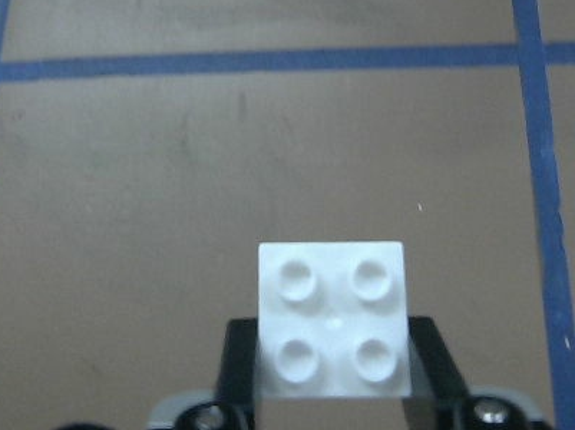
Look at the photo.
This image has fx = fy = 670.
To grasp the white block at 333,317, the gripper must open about 31 millimeters.
